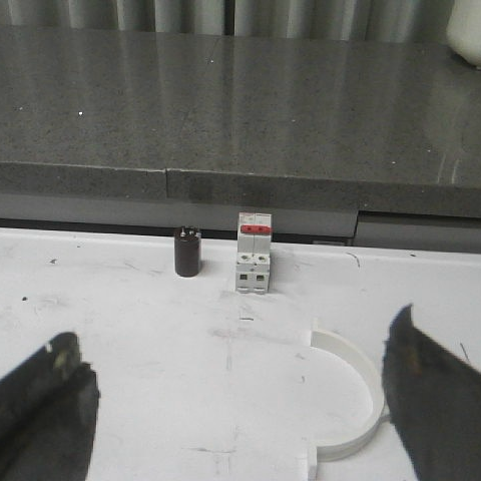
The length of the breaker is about 0.083 meters.
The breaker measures 0.034 meters across.
